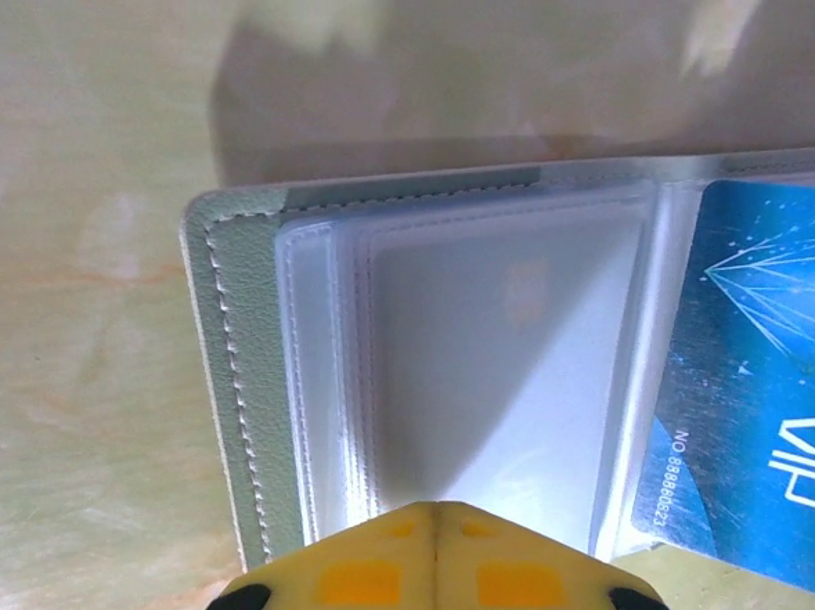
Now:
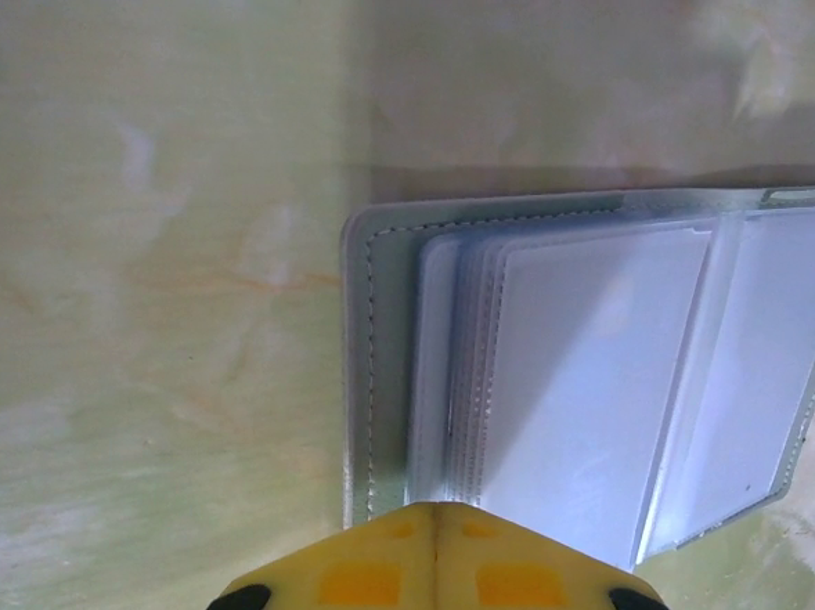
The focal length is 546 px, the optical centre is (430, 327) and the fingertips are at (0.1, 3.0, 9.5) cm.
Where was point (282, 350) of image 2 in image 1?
[145, 348]
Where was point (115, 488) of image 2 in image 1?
out of view
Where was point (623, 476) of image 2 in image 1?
[564, 476]
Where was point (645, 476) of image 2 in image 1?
[593, 475]
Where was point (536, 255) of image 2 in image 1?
[409, 237]
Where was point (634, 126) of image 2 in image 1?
[552, 89]
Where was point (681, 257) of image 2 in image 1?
[607, 235]
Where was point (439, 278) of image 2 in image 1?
[298, 266]
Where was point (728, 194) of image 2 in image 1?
[680, 162]
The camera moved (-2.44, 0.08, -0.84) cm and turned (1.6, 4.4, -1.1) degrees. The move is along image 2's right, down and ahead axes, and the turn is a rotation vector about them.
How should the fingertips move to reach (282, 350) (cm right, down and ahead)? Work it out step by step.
Match in image 1: (145, 348)
Lens distortion: small
Without the rotation = (145, 348) rotated by (-1.6, -4.4, 1.1) degrees = (88, 358)
Disparity in x = 88 - 282 = -194 px
Pixels from centre = 88 - 430 = -342 px
Depth = (focal length · move right - pixels from centre · move ahead) / disparity = (546 · (-2.44) - (-342) · (-0.84)) / (-194) = (-1332.24 - 287.28) / (-194) = -1619.52 / (-194) = 8.3 cm
Right of the camera = (x - centre x) · depth / focal length = (282 - 430) · 8.3 / 546 = -2.2 cm
Down from the camera = (y - centre y) · depth / focal length = (350 - 327) · 8.3 / 546 = 0.3 cm
Offset = (right, down, depth) - fingertips = (-2.2, 0.3, 8.3) - (0.1, 3.0, 9.5) = (-2.3, -2.7, -1.2) cm
If I closed now, would that point be between the fingertips? no
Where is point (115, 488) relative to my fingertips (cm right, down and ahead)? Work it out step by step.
Match in image 1: out of view, so can't triangulate
Depth by eye ≈ 7.7 cm
Right of the camera = (x - centre x) · depth / focal length = (115 - 430) · 7.7 / 546 = -4.4 cm
Down from the camera = (y - centre y) · depth / focal length = (488 - 327) · 7.7 / 546 = 2.3 cm
Offset = (right, down, depth) - fingertips = (-4.4, 2.3, 7.7) - (0.1, 3.0, 9.5) = (-4.5, -0.7, -1.8) cm
If I closed now, would that point be between the fingertips? maybe
